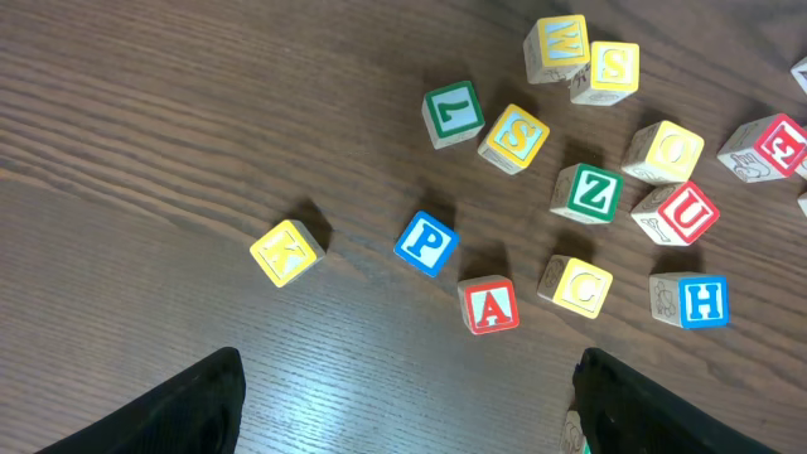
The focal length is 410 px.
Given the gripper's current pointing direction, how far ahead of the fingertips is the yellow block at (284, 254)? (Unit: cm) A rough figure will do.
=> ~14 cm
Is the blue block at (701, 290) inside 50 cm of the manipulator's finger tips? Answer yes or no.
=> yes
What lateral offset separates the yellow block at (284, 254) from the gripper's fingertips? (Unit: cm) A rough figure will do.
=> left: 7 cm
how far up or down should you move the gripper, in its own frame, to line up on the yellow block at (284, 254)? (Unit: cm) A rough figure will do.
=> down: 5 cm
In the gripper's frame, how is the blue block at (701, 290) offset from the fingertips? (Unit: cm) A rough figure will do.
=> right: 18 cm / down: 7 cm / forward: 14 cm
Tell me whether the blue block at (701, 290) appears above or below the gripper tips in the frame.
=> above
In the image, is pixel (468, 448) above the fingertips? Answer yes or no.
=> no
